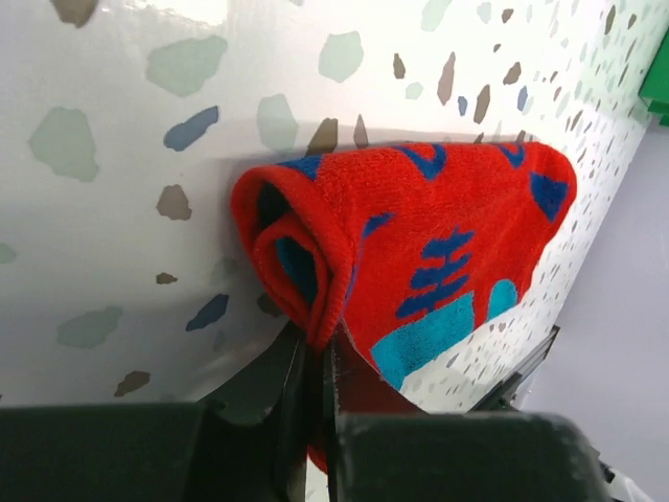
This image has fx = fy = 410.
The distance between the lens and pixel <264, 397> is 7.6 cm.
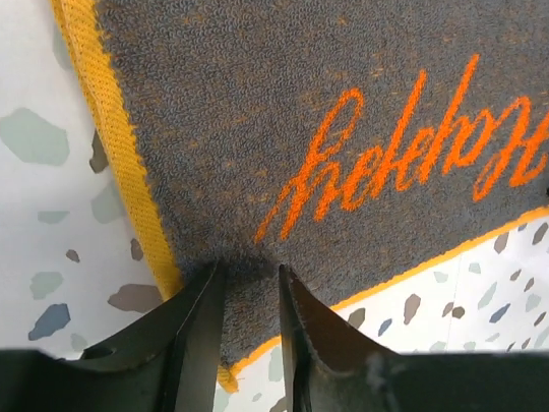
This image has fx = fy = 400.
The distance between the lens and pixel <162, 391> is 6.3 cm.
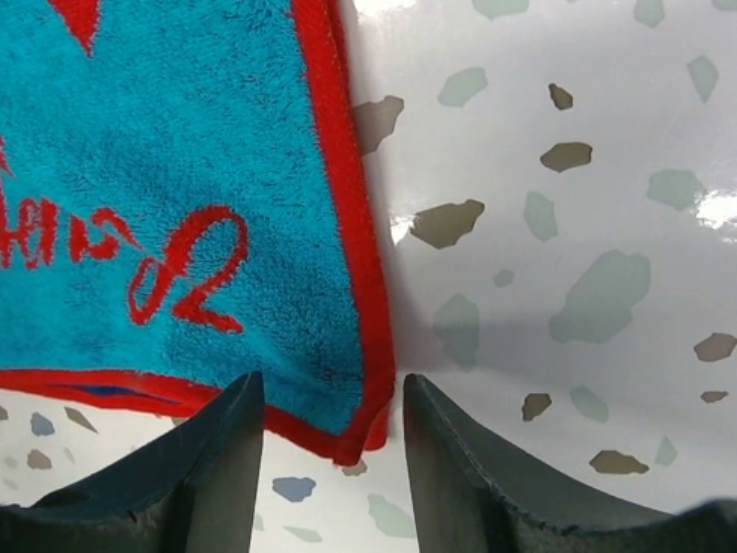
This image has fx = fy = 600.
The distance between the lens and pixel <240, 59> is 14.9 cm.
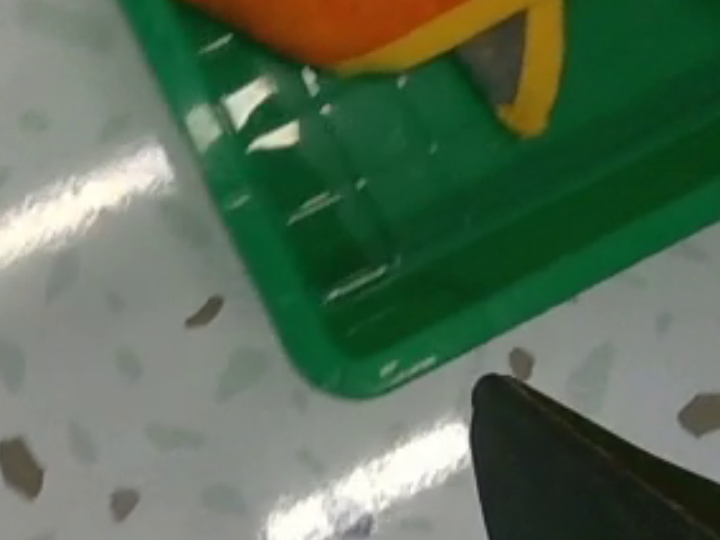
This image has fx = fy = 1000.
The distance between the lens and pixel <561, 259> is 27.4 cm.
